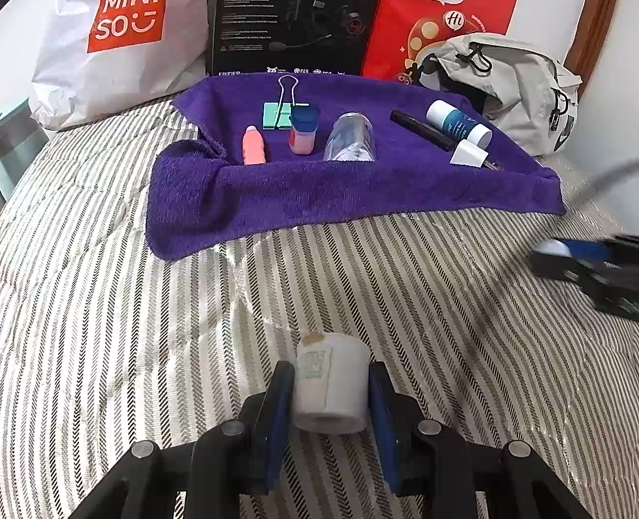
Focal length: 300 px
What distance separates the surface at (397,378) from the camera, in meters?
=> Around 0.127 m.
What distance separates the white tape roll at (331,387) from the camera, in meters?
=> Around 0.095 m.
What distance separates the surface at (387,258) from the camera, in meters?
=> Around 0.177 m.
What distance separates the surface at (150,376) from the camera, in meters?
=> Around 0.112 m.
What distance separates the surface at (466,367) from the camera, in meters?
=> Around 0.134 m.
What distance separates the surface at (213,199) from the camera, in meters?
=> Around 0.149 m.
